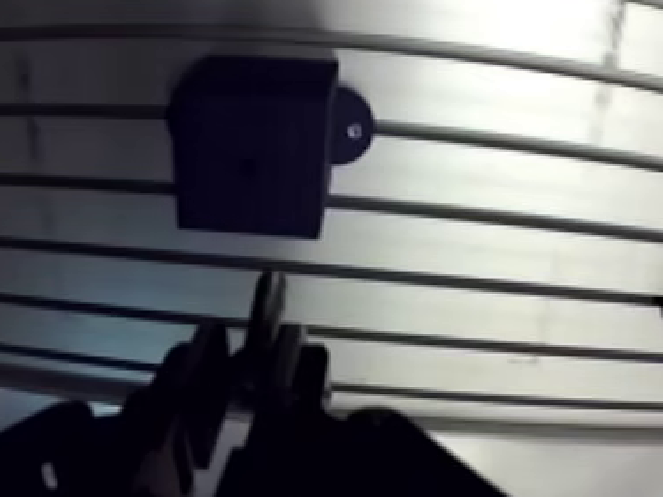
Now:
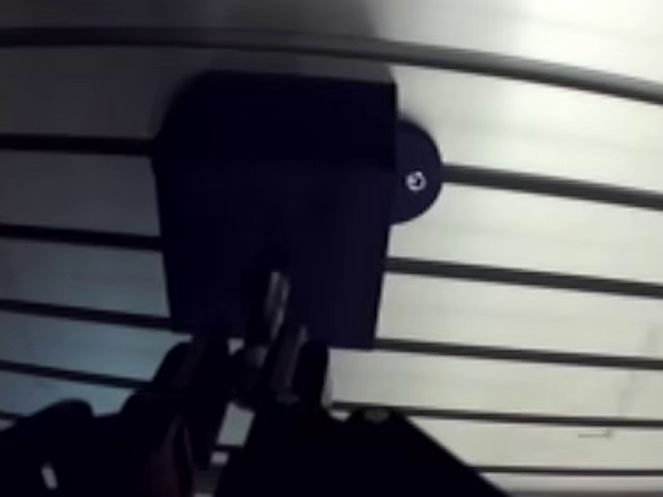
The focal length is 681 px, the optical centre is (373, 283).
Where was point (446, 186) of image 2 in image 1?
[377, 137]
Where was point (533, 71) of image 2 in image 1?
[437, 50]
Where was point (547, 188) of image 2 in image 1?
[456, 139]
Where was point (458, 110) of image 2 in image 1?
[384, 80]
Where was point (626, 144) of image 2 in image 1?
[512, 101]
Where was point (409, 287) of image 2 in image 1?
[357, 221]
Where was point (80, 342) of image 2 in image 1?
[104, 277]
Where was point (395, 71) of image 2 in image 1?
[337, 53]
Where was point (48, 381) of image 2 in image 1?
[74, 315]
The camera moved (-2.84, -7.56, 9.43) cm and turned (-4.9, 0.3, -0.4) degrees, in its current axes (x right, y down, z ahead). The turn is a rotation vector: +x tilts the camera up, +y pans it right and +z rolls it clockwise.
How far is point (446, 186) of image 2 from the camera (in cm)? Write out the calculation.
Same point in image 1: (377, 137)
Lens distortion: small
Without the rotation = (377, 137) rotated by (4.9, -0.3, 0.4) degrees = (375, 75)
Disparity in y = 75 - 186 = -111 px
Pixels from centre = 75 - 283 = -208 px
Depth = (focal length × move down - pixels from centre × move ahead) / disparity = (681 × (-7.56) - (-208) × 9.43) / (-111) = (-5148.36 - (-1961.44)) / (-111) = -3186.92 / (-111) = 28.7 cm
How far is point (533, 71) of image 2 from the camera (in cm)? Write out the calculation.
Same point in image 1: (437, 50)
Lens distortion: too large to triangulate
Estimated depth ≈ 25.2 cm
